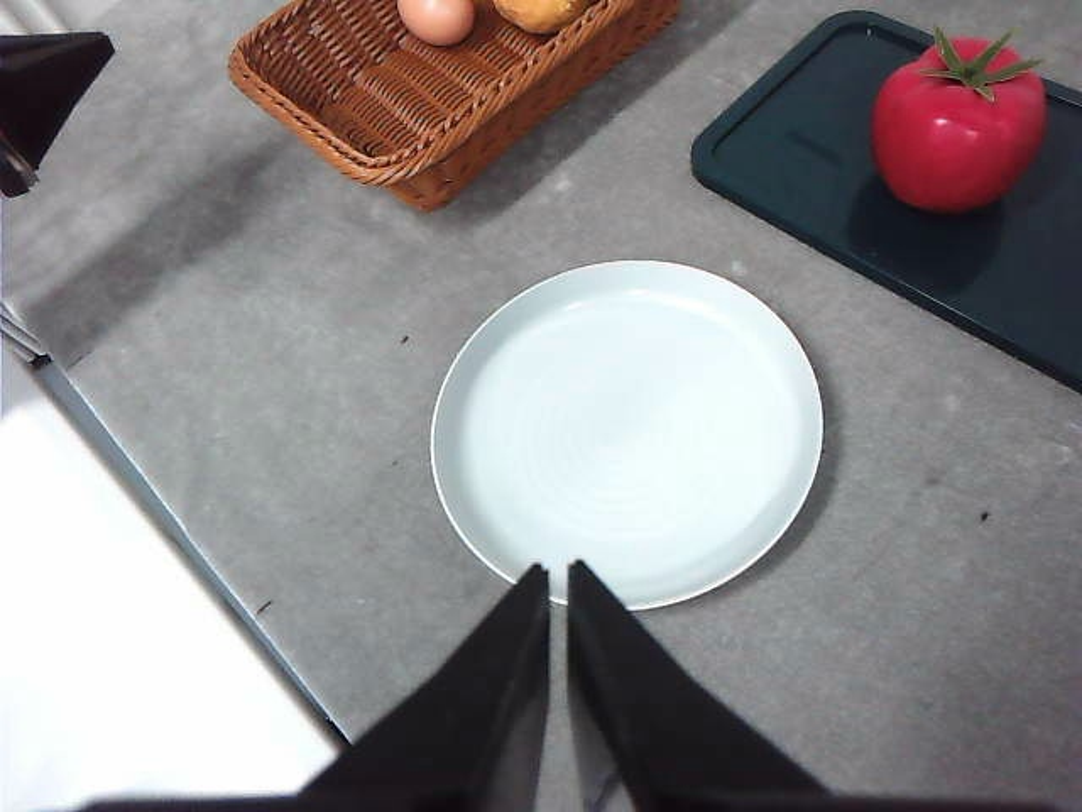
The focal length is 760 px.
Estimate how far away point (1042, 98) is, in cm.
35.0
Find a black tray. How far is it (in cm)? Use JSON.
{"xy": [1015, 254], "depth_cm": 37.7}
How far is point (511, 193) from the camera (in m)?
0.469
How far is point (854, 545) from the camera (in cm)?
33.0
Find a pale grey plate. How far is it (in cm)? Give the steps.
Pixel: (509, 491)
Endpoints: (442, 388), (815, 473)
Span in pixels = √((815 − 442)² + (473 − 388)²) = 383 px
Real span ≈ 18.4 cm
Distance from the camera = focal length × real span / span in pixels = 760 × 18.4 / 383 = 36.5 cm
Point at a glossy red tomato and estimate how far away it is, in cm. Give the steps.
Pixel: (959, 129)
Endpoints: (902, 66), (1019, 179)
Span in pixels = √((1019 − 902)² + (179 − 66)²) = 163 px
Real span ≈ 7.6 cm
Distance from the camera = focal length × real span / span in pixels = 760 × 7.6 / 163 = 35.4 cm
